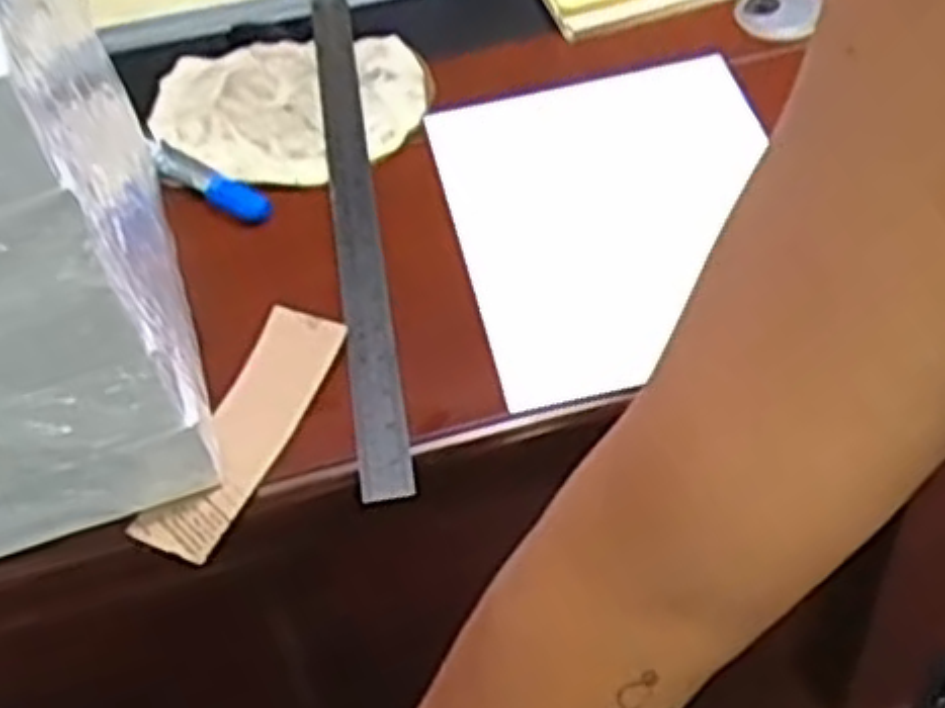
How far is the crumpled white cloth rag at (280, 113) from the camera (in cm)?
83.1
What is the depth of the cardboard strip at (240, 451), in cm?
66.8
